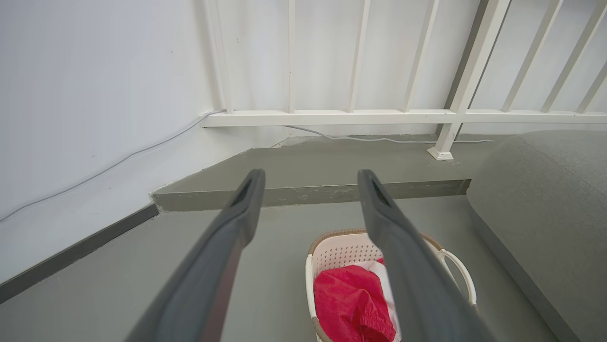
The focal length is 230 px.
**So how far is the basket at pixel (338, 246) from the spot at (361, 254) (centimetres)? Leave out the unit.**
6.7

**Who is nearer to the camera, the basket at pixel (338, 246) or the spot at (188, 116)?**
basket at pixel (338, 246)

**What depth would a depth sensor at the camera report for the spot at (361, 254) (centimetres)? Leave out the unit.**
55.6

